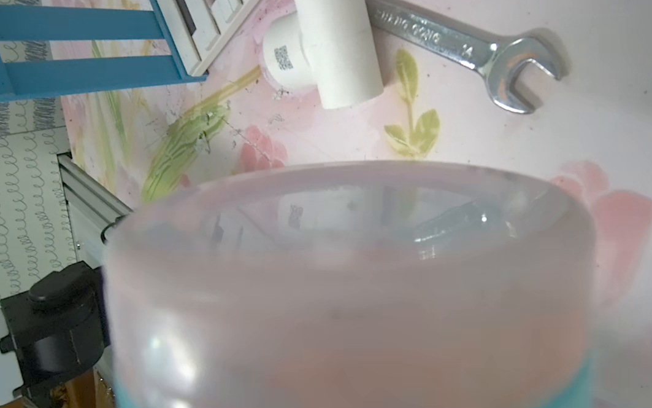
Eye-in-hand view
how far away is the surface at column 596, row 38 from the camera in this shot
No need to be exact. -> 152 millimetres.
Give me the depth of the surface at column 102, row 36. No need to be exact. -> 300 millimetres.
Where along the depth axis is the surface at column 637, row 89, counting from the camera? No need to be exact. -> 148 millimetres.
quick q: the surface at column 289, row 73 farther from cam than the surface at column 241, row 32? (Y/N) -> N.
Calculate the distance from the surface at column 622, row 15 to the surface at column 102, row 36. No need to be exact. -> 311 millimetres.
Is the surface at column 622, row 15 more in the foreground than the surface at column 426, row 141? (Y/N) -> Y.
